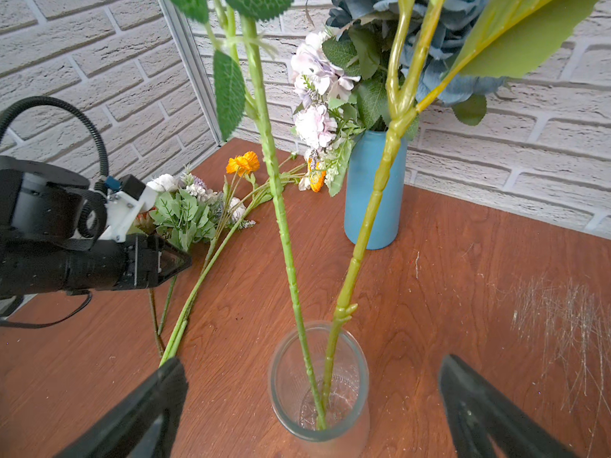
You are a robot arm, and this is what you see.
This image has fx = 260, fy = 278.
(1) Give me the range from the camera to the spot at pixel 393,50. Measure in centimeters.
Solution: I'd estimate 11.8 centimeters.
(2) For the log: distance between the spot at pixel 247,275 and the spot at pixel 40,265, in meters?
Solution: Looks like 0.265 meters.
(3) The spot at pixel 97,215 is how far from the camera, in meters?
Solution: Close to 0.290 meters.
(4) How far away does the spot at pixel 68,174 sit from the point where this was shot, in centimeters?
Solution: Depth: 27.4 centimeters.
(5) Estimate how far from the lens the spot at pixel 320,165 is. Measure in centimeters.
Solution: I'd say 29.1 centimeters.
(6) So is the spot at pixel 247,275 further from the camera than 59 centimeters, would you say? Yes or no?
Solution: no
